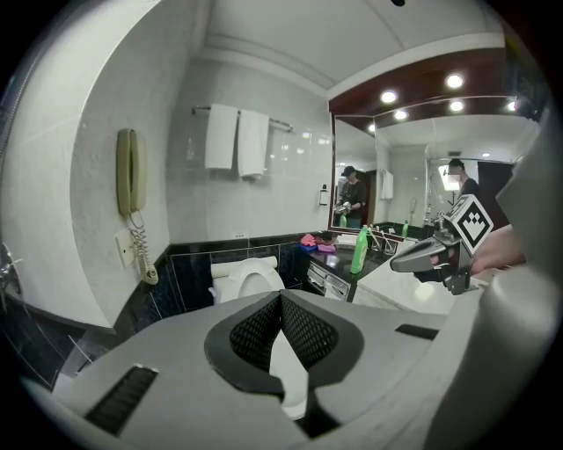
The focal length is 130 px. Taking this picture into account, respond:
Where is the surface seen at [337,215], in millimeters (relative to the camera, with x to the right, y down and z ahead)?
(509, -66, 1113)

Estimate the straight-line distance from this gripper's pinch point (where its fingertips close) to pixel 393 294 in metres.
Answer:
0.59

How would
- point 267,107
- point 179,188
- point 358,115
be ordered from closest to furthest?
1. point 179,188
2. point 267,107
3. point 358,115

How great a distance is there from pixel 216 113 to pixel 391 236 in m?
1.39

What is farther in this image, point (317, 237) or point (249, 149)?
point (317, 237)

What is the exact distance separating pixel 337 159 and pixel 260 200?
780 mm

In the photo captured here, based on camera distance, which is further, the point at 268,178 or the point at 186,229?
the point at 268,178

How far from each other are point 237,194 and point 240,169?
0.15 metres

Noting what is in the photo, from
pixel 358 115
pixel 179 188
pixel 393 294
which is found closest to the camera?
pixel 393 294

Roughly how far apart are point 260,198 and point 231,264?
0.44 meters

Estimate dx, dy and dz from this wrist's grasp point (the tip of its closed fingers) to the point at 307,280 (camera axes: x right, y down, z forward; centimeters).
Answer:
(18.5, 34.8, 75.8)

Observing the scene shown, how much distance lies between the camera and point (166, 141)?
48.5cm

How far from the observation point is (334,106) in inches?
34.31

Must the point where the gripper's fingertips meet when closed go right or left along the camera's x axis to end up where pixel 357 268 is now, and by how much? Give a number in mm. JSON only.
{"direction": "right", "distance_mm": 382}

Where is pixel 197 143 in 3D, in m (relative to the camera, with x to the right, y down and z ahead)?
(-0.439, -0.427, 0.582)

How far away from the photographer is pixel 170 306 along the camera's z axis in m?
0.46

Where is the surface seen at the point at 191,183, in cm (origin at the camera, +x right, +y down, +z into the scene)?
(-46.6, -21.2, 61.2)

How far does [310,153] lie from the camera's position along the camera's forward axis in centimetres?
92.7

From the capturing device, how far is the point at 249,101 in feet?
2.13

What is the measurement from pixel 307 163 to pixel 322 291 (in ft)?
2.89

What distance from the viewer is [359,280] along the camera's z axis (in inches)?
21.02

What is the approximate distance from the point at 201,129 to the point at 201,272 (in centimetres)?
82.7

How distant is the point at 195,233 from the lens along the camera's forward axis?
26.25 inches

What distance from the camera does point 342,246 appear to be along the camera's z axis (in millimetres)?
947

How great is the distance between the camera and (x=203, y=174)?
0.63 metres

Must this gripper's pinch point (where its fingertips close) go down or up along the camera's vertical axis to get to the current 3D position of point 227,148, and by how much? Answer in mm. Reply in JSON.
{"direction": "up", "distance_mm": 424}

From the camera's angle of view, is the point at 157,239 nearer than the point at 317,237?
Yes
